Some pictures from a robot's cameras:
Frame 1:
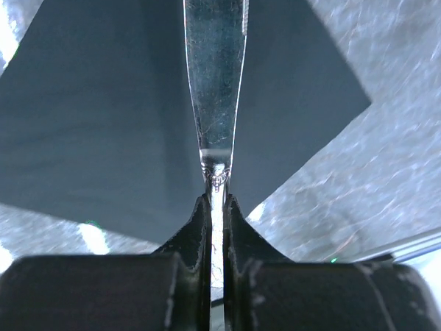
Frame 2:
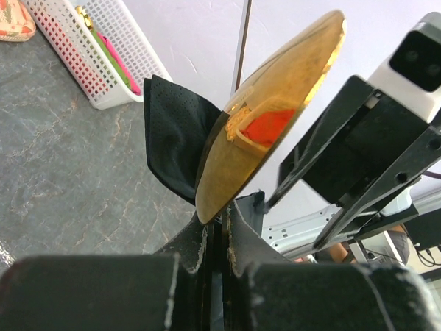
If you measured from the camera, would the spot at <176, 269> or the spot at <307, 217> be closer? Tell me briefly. Going with the spot at <176, 269>.
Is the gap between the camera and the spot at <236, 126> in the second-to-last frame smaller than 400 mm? yep
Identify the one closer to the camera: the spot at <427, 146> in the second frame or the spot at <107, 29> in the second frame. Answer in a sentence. The nearer one is the spot at <427, 146> in the second frame.
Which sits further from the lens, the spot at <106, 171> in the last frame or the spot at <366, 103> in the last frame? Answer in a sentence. The farther one is the spot at <106, 171> in the last frame.
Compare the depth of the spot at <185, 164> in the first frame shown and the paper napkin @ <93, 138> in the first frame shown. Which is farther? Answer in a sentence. That's the spot at <185, 164> in the first frame shown.
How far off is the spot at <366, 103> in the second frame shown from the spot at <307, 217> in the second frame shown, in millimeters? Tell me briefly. Around 391 mm, point to point.
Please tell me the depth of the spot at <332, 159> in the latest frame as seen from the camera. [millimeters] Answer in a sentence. I'd say 251 mm.
